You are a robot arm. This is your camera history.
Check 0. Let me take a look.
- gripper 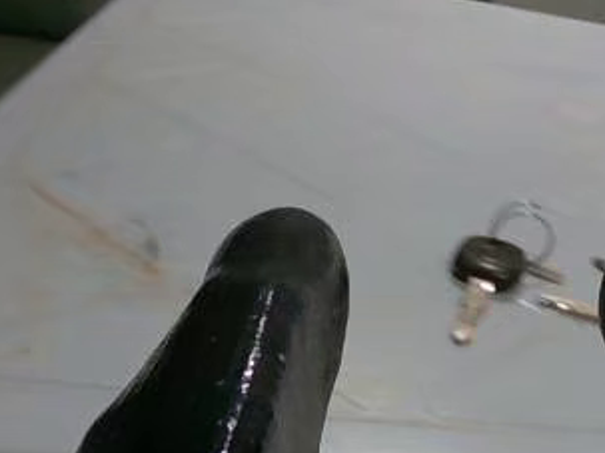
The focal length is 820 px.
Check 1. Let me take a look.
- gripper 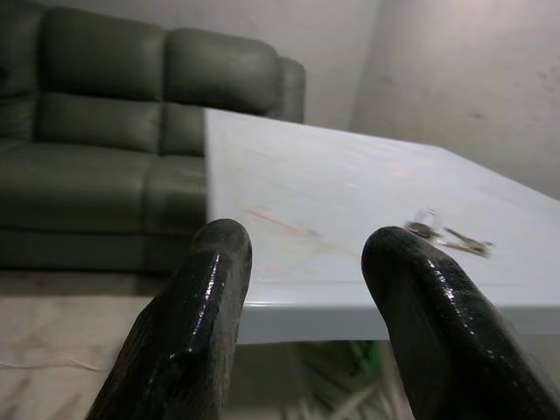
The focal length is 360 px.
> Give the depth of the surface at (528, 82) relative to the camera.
~97.4 centimetres
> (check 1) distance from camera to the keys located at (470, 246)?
~44.8 centimetres
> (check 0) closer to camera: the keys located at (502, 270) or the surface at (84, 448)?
the surface at (84, 448)
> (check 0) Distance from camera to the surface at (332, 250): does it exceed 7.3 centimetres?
yes
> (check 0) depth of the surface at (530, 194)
~43.9 centimetres
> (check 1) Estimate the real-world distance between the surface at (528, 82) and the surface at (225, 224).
~117.3 centimetres
